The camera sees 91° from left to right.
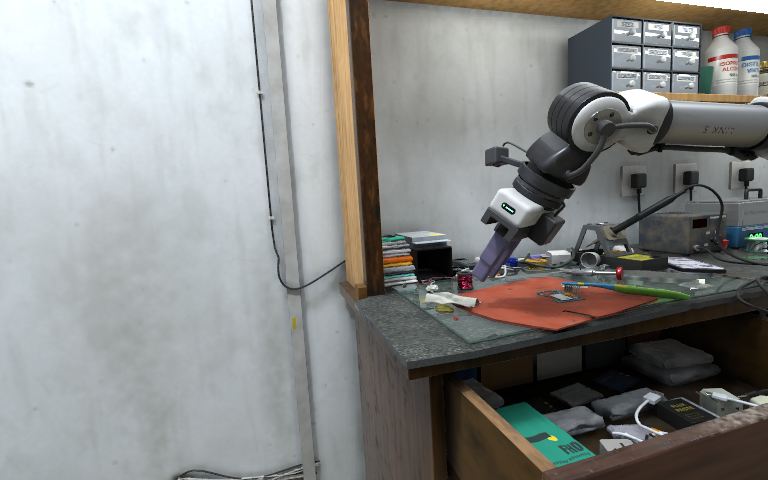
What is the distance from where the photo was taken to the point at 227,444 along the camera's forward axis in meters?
0.800

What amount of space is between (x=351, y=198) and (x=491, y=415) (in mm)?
459

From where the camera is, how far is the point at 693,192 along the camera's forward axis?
112.2 cm

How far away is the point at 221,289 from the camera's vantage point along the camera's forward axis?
0.769 metres

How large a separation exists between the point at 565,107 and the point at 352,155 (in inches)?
14.46

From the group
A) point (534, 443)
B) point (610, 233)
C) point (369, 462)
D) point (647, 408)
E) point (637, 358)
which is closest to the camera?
point (534, 443)

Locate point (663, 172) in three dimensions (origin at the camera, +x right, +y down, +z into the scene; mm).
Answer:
(797, -193, 1081)

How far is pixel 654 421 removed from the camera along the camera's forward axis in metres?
0.522

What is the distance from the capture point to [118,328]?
0.722 m

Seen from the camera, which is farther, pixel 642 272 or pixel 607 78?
pixel 607 78

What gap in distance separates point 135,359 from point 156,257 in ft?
0.666

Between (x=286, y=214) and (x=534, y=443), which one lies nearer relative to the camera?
(x=534, y=443)

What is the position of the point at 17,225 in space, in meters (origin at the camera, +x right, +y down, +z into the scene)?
(-0.641, -0.025, 0.663)

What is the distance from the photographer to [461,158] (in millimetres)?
896

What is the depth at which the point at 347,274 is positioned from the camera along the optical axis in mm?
825

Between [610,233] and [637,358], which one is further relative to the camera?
[610,233]

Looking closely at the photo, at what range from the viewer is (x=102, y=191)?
2.281 ft

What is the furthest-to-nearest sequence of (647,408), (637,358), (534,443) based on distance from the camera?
(637,358)
(647,408)
(534,443)

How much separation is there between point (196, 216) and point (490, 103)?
0.701 metres

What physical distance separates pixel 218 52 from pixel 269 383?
678mm

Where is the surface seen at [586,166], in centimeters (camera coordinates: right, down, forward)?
(21.7, -7.9, 40.5)

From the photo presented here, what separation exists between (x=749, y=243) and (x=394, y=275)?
816 millimetres

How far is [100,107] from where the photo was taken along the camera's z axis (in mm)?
683
